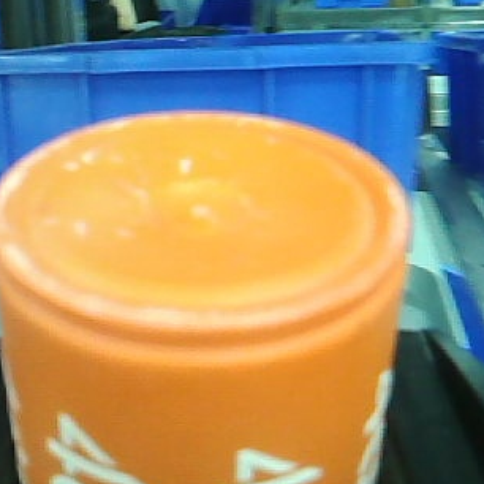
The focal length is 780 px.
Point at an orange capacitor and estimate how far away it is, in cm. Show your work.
Pixel: (198, 268)
Edges: (2, 344), (393, 344)
Apparent size = 393 - 2 = 391 px
True size ≈ 4.0 cm
Depth = focal length × true size / apparent size = 780 × 4.0 / 391 = 8.0 cm
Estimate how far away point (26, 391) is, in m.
0.079
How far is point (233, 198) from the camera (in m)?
0.084
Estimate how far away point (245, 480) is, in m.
0.076
